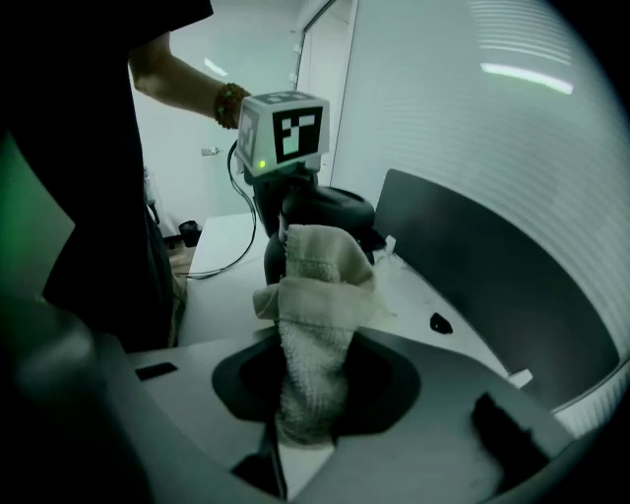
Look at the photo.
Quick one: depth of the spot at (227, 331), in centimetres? Approximately 21.6 cm.
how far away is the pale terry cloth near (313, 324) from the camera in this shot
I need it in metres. 0.081 m.
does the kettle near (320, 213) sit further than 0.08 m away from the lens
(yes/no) yes
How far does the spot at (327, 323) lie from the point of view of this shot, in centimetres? Looks like 8.2 cm.
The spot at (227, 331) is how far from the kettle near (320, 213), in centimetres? They're about 24.9 cm apart.
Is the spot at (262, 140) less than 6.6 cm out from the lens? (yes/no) no
